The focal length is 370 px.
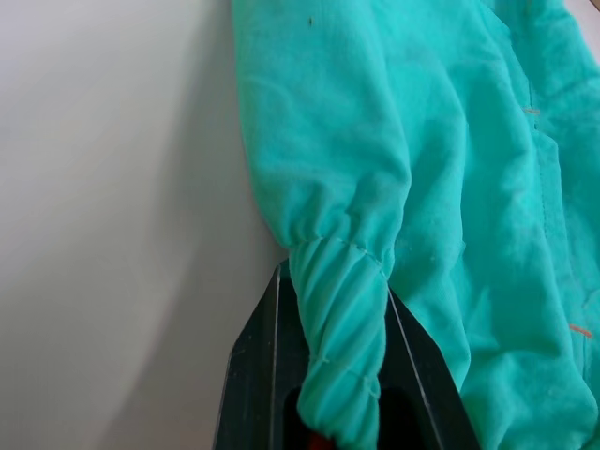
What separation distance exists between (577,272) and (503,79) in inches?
3.62

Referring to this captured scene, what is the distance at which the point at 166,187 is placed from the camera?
101mm

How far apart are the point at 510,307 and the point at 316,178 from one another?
0.283ft

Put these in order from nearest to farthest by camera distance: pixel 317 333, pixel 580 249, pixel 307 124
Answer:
1. pixel 317 333
2. pixel 307 124
3. pixel 580 249

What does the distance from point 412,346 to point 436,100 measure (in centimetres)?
10.0

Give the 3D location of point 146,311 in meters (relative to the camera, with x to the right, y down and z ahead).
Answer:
(-0.038, 0.022, 0.090)

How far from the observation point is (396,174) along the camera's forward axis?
86 mm

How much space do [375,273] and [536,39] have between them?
213 millimetres

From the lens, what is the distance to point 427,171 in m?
0.117

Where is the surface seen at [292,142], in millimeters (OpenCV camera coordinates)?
(-2, -19, 86)

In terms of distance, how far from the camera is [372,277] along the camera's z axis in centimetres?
6.7

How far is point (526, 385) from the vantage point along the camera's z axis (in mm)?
110

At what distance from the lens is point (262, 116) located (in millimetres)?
88

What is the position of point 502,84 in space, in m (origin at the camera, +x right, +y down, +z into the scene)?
(0.092, -0.062, 0.164)

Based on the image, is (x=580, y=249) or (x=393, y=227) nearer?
(x=393, y=227)

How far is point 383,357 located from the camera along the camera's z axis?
0.200 feet

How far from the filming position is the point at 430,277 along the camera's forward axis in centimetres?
9.8

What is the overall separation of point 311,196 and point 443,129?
74 mm

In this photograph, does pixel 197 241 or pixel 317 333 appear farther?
pixel 197 241

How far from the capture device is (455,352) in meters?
0.099

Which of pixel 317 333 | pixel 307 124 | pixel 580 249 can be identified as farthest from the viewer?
pixel 580 249

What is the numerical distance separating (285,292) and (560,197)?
0.165 metres

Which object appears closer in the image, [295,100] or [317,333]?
[317,333]
